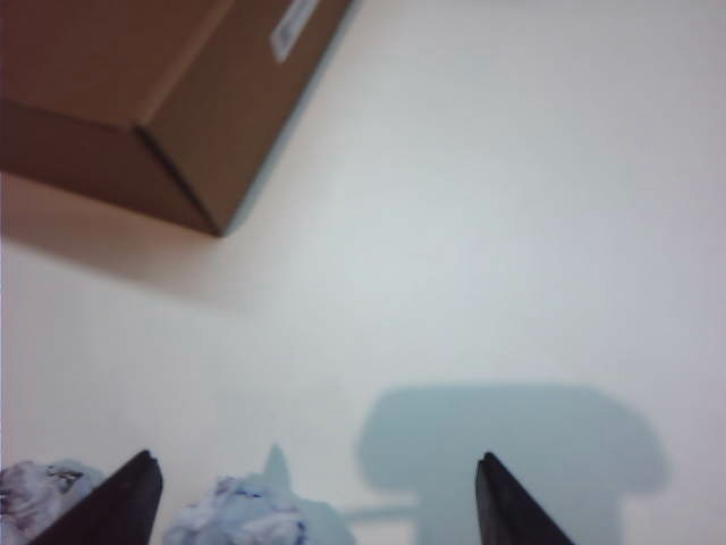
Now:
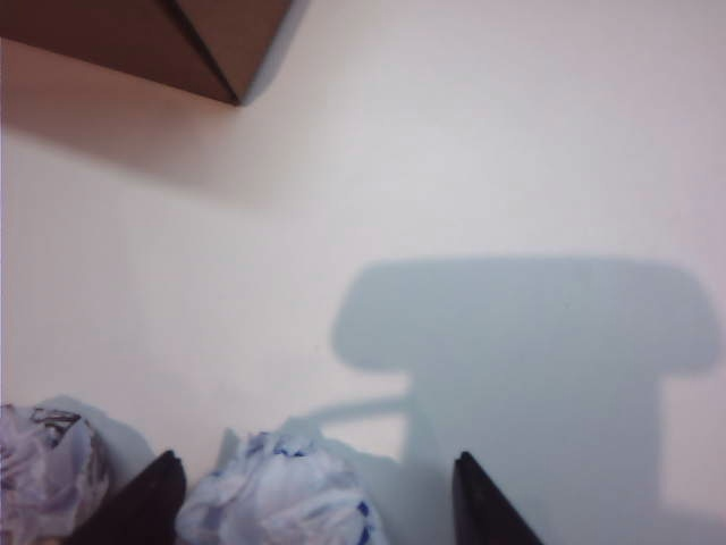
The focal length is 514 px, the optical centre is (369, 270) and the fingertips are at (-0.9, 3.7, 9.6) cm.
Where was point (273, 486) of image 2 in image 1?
[235, 517]
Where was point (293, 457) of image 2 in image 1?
[251, 497]
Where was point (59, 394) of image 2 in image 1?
[65, 458]
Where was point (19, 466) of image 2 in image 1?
[37, 507]
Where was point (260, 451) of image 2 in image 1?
[226, 491]
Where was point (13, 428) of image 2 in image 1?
[33, 478]
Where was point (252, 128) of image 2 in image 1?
[231, 253]
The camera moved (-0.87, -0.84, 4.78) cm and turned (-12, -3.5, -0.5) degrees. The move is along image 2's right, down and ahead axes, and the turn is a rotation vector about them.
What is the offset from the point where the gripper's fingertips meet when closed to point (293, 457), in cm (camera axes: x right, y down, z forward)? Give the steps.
Same point in image 1: (251, 497)
Lens distortion: small
Without the rotation = (251, 497) rotated by (12, 3.5, 0.5) degrees = (289, 375)
Parallax in y = 375 - 457 = -82 px
Pixels from centre = 375 - 270 = 105 px
Depth = (focal length * move down - pixels from centre * move ahead) / parallax = (514 * (-0.84) - 105 * 4.78) / (-82) = (-431.76 - 501.9) / (-82) = -933.66 / (-82) = 11.4 cm
Right of the camera = (x - centre x) * depth / focal length = (293 - 369) * 11.4 / 514 = -1.7 cm
Down from the camera = (y - centre y) * depth / focal length = (457 - 270) * 11.4 / 514 = 4.1 cm
From the fingertips = (right, down, depth) - fingertips = (-1.7, 4.1, 11.4) - (-0.9, 3.7, 9.6) = (-0.8, 0.4, 1.8) cm
Would closing now pinch that exact spot? maybe
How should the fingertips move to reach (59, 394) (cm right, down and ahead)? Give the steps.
Same point in image 1: (65, 458)
Lens distortion: small
Without the rotation = (65, 458) rotated by (12, 3.5, 0.5) degrees = (119, 337)
Parallax in x = 119 - 59 = 60 px
Pixels from centre = 119 - 369 = -250 px
Depth = (focal length * move right - pixels from centre * move ahead) / parallax = (514 * (-0.87) - (-250) * 4.78) / 60 = (-447.18 - (-1195)) / 60 = 747.82 / 60 = 12.5 cm
Right of the camera = (x - centre x) * depth / focal length = (59 - 369) * 12.5 / 514 = -7.5 cm
Down from the camera = (y - centre y) * depth / focal length = (394 - 270) * 12.5 / 514 = 3.0 cm
From the fingertips = (right, down, depth) - fingertips = (-7.5, 3.0, 12.5) - (-0.9, 3.7, 9.6) = (-6.6, -0.7, 2.9) cm
Would closing now pinch that exact spot? no
